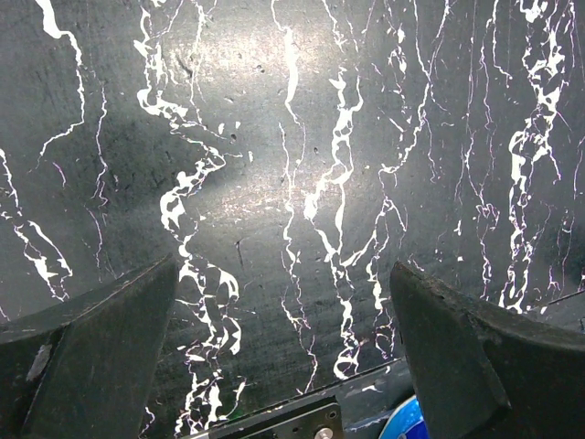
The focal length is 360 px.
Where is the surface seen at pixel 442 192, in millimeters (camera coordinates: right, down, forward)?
(143, -27, 326)

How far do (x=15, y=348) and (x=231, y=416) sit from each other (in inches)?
11.86

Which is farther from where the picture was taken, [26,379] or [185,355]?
[185,355]

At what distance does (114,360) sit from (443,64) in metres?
0.31

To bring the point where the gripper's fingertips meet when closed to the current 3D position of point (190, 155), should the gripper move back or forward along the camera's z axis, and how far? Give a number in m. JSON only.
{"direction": "forward", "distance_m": 0.096}

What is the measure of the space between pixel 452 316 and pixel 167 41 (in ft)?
0.72

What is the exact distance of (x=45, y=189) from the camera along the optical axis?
222 millimetres

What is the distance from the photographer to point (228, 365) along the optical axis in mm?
304

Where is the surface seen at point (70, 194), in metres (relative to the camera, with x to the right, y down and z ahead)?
(-0.138, -0.018, 0.228)

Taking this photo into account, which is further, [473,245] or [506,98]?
[473,245]

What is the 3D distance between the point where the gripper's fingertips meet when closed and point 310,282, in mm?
163

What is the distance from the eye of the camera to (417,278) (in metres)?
0.12

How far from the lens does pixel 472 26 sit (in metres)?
0.29

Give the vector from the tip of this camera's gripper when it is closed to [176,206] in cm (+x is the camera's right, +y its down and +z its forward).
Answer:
(-7.5, -3.0, 10.3)

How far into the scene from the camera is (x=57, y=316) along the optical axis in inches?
3.35

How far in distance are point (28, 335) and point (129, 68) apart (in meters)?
0.19

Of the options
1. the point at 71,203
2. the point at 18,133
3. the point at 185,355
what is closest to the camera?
the point at 18,133

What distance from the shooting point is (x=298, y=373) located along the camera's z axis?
332 millimetres

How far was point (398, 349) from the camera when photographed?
0.37 metres

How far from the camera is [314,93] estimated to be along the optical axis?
0.855ft

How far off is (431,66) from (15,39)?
0.28 metres

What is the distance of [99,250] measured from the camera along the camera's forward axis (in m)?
0.24

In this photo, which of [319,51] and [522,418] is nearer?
[522,418]

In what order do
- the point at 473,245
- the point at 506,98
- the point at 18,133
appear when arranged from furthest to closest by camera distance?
the point at 473,245 > the point at 506,98 > the point at 18,133

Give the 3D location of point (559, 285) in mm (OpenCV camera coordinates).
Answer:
(330, 77, 426)

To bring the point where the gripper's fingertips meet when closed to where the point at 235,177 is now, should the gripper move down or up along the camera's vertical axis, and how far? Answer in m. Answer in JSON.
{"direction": "up", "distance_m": 0.051}

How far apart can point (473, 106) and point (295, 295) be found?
22.6 cm
